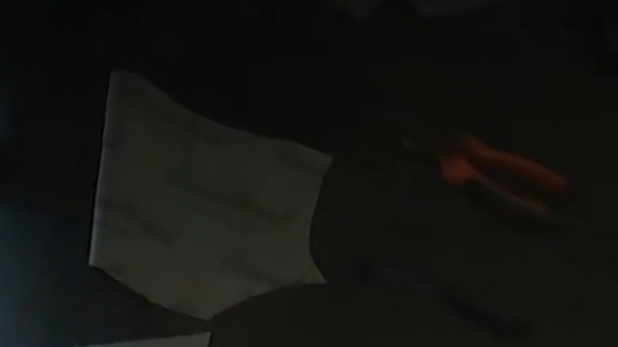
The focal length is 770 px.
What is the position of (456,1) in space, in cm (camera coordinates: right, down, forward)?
(14.6, -17.0, 75.5)

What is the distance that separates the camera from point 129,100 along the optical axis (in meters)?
0.679

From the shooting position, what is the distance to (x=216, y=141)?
68.0cm

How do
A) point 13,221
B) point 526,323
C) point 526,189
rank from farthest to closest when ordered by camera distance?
1. point 13,221
2. point 526,189
3. point 526,323

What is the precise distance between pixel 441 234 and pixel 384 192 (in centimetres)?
5.8

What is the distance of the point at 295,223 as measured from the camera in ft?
2.045

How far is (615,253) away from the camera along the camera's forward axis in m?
0.570

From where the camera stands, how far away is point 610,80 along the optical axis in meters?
0.704

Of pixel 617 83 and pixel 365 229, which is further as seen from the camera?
pixel 617 83

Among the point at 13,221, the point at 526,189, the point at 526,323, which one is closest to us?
the point at 526,323

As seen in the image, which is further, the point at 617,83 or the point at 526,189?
the point at 617,83

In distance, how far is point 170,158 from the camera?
66.2 cm

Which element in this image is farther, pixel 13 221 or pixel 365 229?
pixel 13 221

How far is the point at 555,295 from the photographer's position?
55.8 cm

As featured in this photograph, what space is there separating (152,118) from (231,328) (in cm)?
20.8

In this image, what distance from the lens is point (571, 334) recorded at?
541mm

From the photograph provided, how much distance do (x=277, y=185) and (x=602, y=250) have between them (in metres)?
0.260

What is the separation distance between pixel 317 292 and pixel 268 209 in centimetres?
8.7

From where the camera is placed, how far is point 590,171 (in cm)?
73.6

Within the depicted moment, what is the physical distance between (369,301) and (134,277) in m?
0.180

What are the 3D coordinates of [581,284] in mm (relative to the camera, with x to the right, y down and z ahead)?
(200, 81, 561)

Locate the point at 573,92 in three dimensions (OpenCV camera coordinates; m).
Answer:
(0.251, -0.077, 0.722)

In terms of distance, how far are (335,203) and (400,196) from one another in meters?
0.053
